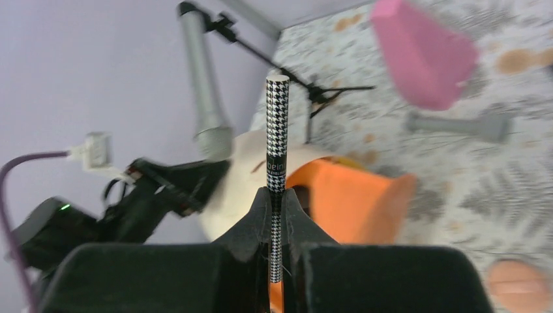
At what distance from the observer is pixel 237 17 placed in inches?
32.43

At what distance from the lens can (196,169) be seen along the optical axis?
37.3 cm

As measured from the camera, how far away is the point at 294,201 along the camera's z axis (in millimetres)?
119

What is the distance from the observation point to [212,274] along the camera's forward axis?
0.103ft

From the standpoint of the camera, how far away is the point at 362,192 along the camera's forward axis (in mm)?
323

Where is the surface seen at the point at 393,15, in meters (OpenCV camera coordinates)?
(0.138, -0.173, 0.337)

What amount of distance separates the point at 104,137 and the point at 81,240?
119 millimetres

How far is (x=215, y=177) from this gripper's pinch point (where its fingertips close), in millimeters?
257

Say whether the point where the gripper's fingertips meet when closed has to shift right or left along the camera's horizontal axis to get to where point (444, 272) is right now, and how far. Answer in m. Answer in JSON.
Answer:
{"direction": "right", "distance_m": 0.019}

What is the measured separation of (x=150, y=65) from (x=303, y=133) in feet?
1.354

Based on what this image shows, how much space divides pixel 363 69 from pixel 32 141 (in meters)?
0.705

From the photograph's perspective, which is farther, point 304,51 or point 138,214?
point 304,51

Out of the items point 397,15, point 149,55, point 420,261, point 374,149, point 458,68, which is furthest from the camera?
point 149,55

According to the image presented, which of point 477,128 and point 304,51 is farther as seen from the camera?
point 304,51

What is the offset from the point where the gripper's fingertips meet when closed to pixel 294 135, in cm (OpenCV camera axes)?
(3.8, -7.7, 54.7)

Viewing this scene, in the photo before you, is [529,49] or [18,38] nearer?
[529,49]

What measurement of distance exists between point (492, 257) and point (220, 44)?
2.539ft

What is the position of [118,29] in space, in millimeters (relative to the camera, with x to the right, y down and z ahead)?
(-368, -298, 639)

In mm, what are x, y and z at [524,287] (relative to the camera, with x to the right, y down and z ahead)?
(284, 148, 323)

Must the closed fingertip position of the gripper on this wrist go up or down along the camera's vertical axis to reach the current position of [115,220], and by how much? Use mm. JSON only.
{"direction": "down", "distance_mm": 55}

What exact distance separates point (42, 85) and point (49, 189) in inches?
8.58

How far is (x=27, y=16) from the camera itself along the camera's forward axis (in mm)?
543

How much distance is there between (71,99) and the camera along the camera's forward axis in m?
0.604

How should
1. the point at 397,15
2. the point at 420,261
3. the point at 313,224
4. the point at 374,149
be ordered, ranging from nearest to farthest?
the point at 420,261 → the point at 313,224 → the point at 397,15 → the point at 374,149

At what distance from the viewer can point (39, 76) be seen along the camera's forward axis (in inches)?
22.26

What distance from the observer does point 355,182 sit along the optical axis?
1.090 feet

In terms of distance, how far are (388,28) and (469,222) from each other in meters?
0.285
